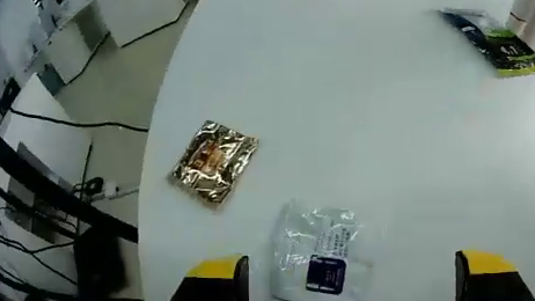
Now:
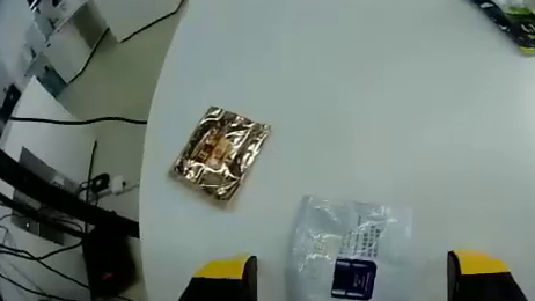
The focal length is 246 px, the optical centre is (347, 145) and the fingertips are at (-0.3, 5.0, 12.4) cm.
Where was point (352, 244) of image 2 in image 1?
[324, 244]
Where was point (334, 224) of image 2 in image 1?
[310, 226]
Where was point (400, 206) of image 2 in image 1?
[375, 214]
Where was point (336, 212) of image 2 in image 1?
[312, 216]
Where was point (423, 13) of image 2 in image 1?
[406, 37]
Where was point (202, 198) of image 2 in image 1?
[196, 201]
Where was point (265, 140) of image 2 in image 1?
[254, 152]
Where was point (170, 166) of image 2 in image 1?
[169, 171]
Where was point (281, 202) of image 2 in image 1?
[268, 206]
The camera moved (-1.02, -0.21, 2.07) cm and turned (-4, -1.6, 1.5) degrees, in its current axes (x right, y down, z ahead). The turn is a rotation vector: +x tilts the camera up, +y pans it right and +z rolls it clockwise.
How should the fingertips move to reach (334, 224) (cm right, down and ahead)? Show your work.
In image 1: (310, 226)
Lens distortion: too large to triangulate
Depth: about 13.1 cm
Right of the camera = (x - centre x) * depth / focal length = (334 - 347) * 13.1 / 246 = -0.7 cm
Down from the camera = (y - centre y) * depth / focal length = (224 - 145) * 13.1 / 246 = 4.2 cm
From the fingertips = (right, down, depth) - fingertips = (-0.7, 4.2, 13.1) - (-0.3, 5.0, 12.4) = (-0.4, -0.8, 0.7) cm
Between the fingers? maybe
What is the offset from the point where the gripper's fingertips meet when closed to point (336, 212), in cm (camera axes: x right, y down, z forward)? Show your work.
In image 1: (312, 216)
Lens distortion: small
Corrected for the turn = (312, 216) rotated by (4, 1.6, -1.5) degrees = (321, 198)
Shift in x = 321 - 336 = -15 px
Pixels from centre = 321 - 347 = -26 px
Depth = (focal length * move right - pixels from centre * move ahead) / shift = (246 * (-1.02) - (-26) * 2.07) / (-15) = (-250.92 - (-53.82)) / (-15) = -197.1 / (-15) = 13.1 cm
Right of the camera = (x - centre x) * depth / focal length = (336 - 347) * 13.1 / 246 = -0.6 cm
Down from the camera = (y - centre y) * depth / focal length = (212 - 145) * 13.1 / 246 = 3.6 cm
From the fingertips = (right, down, depth) - fingertips = (-0.6, 3.6, 13.1) - (-0.3, 5.0, 12.4) = (-0.3, -1.4, 0.7) cm
Between the fingers? maybe
